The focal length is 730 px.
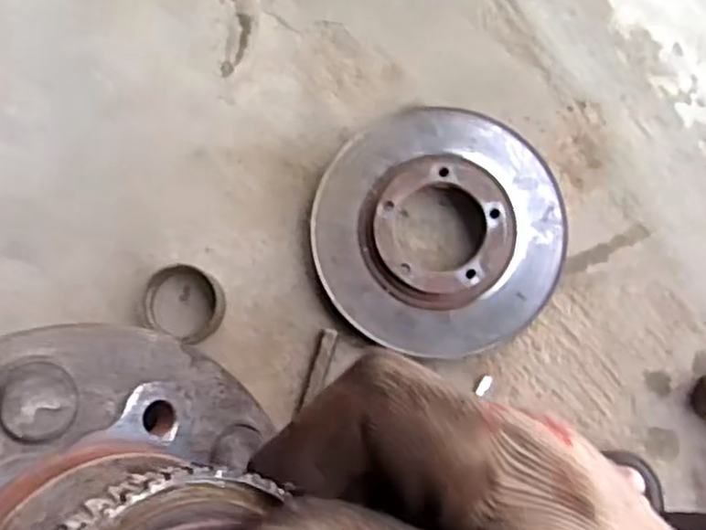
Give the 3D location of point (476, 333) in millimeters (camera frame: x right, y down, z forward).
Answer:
(122, 68, 721)

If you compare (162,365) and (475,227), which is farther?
(475,227)

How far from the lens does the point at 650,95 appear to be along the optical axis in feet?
2.54

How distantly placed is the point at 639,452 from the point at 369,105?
1.449 ft

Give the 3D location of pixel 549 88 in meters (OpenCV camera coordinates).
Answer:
(0.207, -0.187, 0.767)

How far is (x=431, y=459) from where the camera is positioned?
0.588 feet

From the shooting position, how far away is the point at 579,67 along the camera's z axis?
2.529 ft

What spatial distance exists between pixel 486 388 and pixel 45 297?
17.68 inches

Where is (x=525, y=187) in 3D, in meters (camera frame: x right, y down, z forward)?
(0.171, -0.077, 0.723)

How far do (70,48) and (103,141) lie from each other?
0.10 meters

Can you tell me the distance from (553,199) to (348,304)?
0.23 metres

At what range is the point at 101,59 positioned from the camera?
76.4cm

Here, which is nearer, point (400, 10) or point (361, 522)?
point (361, 522)

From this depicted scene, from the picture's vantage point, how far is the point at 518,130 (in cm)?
75.7

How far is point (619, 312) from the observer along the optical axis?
0.73m

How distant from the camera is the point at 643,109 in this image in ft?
2.54

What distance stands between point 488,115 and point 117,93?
0.39 metres

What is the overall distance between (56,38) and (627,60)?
607 millimetres

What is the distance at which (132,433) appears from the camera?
0.716 feet

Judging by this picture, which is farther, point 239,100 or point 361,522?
point 239,100

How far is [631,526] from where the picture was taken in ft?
0.58

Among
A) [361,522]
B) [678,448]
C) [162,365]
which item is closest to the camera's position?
[361,522]

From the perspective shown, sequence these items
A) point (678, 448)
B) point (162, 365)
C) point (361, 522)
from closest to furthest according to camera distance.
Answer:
point (361, 522) < point (162, 365) < point (678, 448)
